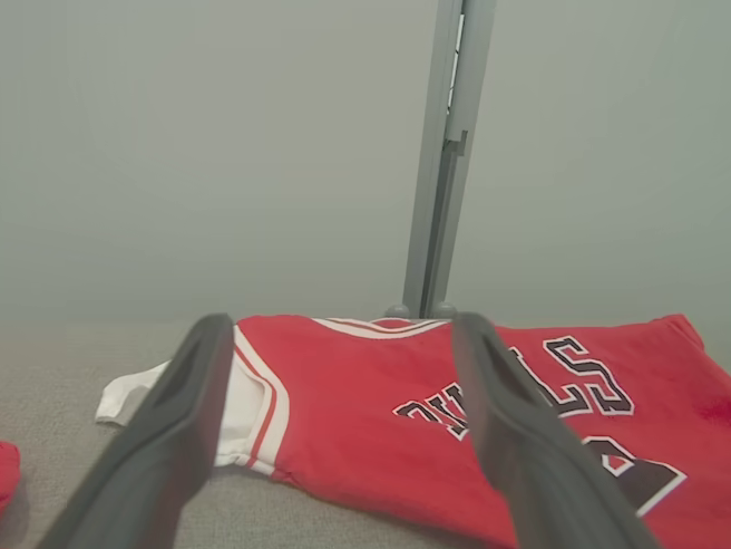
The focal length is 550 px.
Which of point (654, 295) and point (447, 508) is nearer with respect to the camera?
point (447, 508)

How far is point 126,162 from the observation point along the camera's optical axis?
2.287 ft

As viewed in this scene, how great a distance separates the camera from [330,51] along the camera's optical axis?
0.686 metres

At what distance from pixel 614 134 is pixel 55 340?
73.6cm

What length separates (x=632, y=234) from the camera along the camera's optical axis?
84.1 cm

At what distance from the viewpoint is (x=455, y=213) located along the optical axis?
0.797 m

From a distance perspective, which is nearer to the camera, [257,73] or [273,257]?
[257,73]

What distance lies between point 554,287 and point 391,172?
1.063 feet

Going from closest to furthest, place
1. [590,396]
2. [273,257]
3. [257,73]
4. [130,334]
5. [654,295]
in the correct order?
1. [590,396]
2. [130,334]
3. [257,73]
4. [273,257]
5. [654,295]

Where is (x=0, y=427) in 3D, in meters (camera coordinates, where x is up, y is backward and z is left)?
(-0.091, -0.313, 0.216)

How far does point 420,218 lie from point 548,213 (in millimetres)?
193

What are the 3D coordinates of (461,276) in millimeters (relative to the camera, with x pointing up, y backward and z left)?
(-3, -841, -147)

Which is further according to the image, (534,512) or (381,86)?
(381,86)

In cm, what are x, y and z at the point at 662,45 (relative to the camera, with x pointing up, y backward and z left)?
(30.6, -73.8, -39.6)

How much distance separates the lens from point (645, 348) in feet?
1.203

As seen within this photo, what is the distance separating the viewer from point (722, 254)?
86.9 centimetres

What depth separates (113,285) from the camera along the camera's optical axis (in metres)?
0.756

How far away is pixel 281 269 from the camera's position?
0.784 m

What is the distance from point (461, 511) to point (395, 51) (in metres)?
0.590

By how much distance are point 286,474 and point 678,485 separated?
0.190 m

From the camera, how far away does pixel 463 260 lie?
831 mm

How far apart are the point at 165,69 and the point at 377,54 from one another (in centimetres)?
26.1

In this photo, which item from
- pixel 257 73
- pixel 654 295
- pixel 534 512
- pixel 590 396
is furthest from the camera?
pixel 654 295
